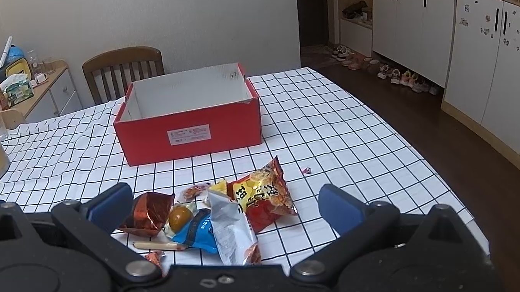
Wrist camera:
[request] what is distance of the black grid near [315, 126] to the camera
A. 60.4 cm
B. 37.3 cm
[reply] A
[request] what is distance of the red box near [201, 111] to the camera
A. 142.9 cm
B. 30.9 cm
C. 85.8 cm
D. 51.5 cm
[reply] D
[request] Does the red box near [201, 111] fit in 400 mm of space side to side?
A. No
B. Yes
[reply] B
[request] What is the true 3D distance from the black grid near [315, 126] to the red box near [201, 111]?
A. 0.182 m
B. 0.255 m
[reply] B
